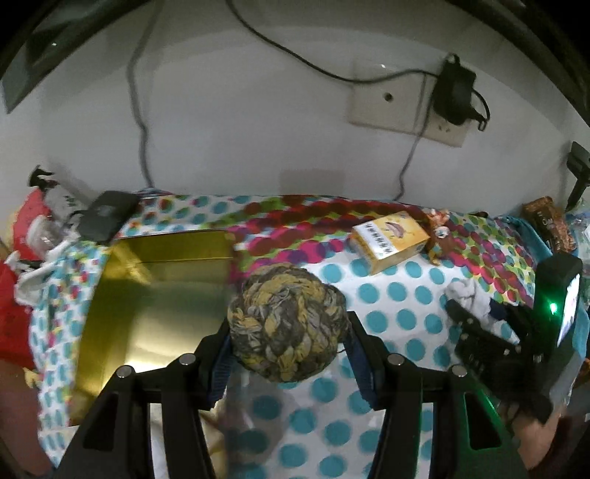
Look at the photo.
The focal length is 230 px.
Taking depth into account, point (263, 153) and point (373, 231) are 171 mm apart.
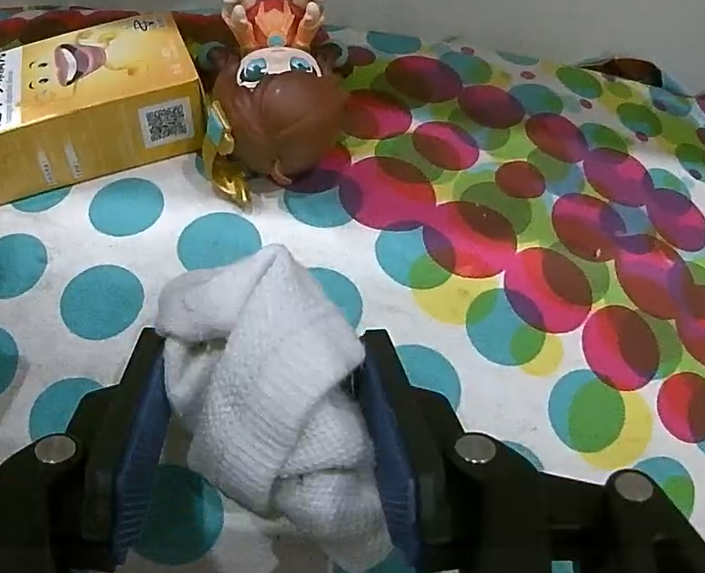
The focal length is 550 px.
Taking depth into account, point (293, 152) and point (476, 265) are 64 mm apart.
